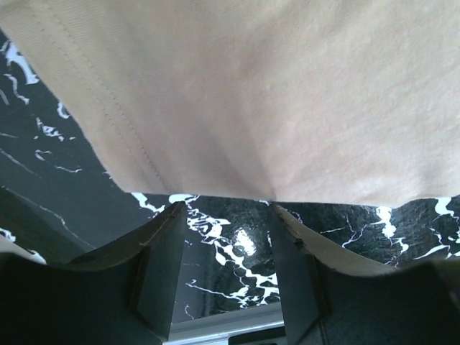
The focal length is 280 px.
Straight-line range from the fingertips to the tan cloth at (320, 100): 71 mm.
